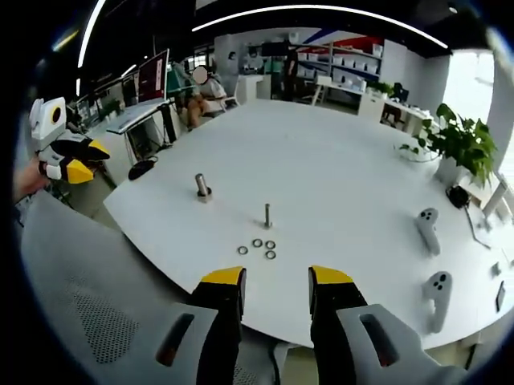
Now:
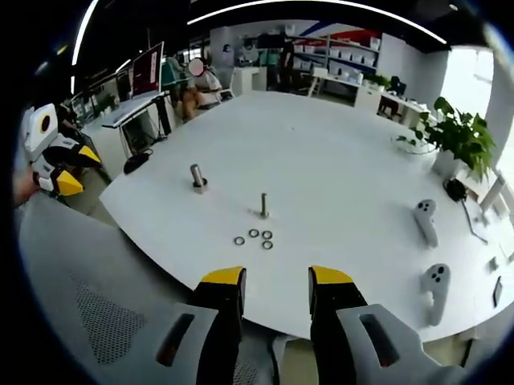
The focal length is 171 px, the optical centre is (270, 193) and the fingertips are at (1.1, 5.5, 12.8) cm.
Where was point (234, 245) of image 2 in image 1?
[237, 254]
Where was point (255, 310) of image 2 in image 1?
[256, 316]
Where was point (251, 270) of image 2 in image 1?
[252, 273]
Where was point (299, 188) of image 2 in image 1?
[303, 198]
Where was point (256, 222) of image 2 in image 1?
[260, 232]
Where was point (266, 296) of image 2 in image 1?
[267, 303]
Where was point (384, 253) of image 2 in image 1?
[386, 262]
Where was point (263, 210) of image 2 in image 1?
[266, 220]
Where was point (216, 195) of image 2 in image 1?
[220, 204]
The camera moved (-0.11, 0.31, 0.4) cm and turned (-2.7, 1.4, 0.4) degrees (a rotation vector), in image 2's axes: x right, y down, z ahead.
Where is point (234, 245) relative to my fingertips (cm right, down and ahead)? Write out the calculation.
In image 1: (237, 254)
Lens distortion: small
Without the rotation = (237, 254) rotated by (2.7, -1.4, -0.4) degrees = (234, 246)
Disparity in y = 246 − 245 = 1 px, too small to triangulate
Depth by eye ≈ 27.5 cm
Right of the camera ≈ -6.1 cm
Down from the camera ≈ 8.9 cm
From the fingertips = (right, down, depth) − fingertips = (-6.1, 8.9, 27.5) − (1.1, 5.5, 12.8) = (-7.2, 3.4, 14.7) cm
Between the fingers? no
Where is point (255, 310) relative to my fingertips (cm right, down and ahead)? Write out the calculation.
In image 1: (256, 316)
Lens distortion: too large to triangulate
Depth by eye ≈ 20.0 cm
Right of the camera ≈ -2.0 cm
Down from the camera ≈ 16.8 cm
From the fingertips = (right, down, depth) − fingertips = (-2.0, 16.8, 20.0) − (1.1, 5.5, 12.8) = (-3.1, 11.3, 7.2) cm
Between the fingers? no
